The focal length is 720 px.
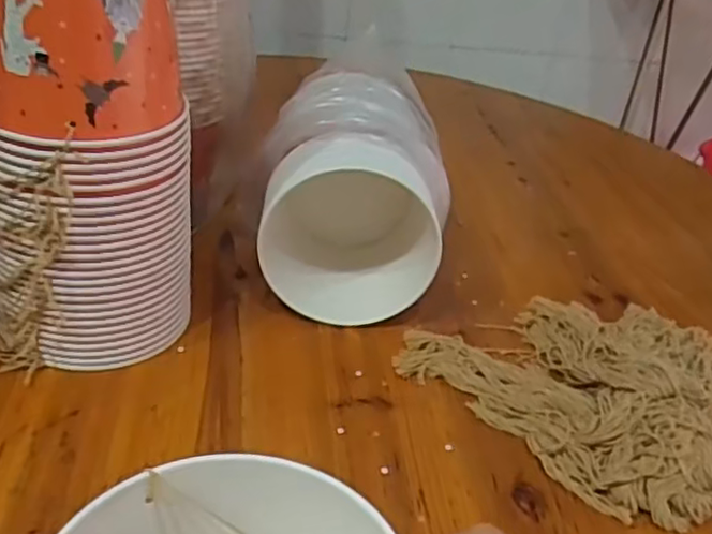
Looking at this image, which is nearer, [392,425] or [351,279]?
[392,425]

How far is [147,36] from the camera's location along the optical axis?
50.2 centimetres

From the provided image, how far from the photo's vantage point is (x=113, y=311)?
584mm

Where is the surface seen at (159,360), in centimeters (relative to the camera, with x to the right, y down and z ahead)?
(-17.2, 8.2, 62.9)

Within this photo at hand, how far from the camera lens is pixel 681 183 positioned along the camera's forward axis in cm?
104.9

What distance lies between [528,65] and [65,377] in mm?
1341

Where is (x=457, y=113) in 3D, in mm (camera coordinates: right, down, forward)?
(177, -269, 1256)

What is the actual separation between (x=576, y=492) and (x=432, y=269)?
23.2cm

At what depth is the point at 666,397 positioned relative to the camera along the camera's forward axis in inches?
22.81

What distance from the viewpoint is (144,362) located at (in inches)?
24.60

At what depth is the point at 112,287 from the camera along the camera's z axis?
57.4 cm

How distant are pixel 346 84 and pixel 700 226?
523 mm

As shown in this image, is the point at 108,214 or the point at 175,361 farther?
the point at 175,361

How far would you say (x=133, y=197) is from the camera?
1.807 feet

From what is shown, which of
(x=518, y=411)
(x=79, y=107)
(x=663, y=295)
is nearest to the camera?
(x=79, y=107)

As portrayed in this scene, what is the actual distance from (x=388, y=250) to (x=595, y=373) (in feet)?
0.935

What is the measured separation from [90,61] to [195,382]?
0.271m

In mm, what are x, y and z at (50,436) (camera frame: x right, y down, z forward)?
(-227, 127, 536)

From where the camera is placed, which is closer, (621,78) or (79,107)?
(79,107)

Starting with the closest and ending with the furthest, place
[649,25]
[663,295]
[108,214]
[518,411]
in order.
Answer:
1. [108,214]
2. [518,411]
3. [663,295]
4. [649,25]

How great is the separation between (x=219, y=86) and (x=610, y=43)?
3.879 feet

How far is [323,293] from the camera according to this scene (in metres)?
0.678

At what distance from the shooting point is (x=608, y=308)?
0.781 meters
